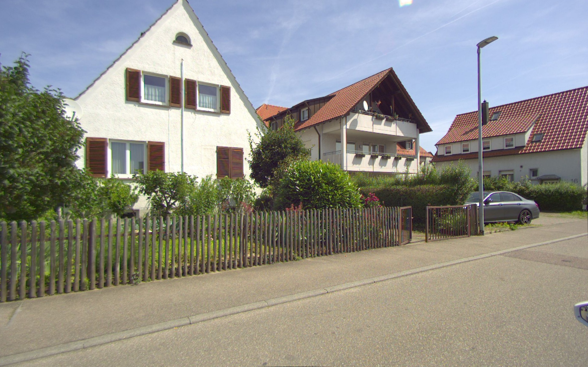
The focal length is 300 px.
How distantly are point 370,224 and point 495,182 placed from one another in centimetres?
2131

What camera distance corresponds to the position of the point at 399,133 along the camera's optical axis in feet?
75.8

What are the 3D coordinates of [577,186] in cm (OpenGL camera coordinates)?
(1856, -2, -1993)

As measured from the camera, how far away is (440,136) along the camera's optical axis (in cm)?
3117

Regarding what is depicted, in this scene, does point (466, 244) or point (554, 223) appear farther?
point (554, 223)

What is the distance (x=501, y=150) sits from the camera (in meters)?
25.5

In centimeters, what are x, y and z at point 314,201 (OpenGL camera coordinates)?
(45, -37, -749)

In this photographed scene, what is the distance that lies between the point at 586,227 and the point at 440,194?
6.07 m

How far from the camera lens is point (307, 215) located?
720 centimetres

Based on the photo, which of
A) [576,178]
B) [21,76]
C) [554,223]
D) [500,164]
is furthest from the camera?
[500,164]

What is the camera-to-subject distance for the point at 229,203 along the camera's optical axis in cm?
1381

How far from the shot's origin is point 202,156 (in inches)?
519

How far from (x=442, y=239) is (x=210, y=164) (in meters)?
9.55

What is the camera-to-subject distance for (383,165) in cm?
2220

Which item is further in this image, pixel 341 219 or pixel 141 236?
pixel 341 219

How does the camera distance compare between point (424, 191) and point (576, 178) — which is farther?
point (576, 178)

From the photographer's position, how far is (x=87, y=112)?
35.9 feet

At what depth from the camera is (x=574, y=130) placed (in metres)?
22.2

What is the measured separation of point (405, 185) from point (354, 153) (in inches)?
312

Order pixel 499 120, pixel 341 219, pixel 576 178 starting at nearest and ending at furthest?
pixel 341 219
pixel 576 178
pixel 499 120

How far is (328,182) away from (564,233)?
8.86 metres

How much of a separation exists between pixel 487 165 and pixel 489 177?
3.15 m

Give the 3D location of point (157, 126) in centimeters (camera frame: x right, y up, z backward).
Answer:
(-558, 231, -1217)
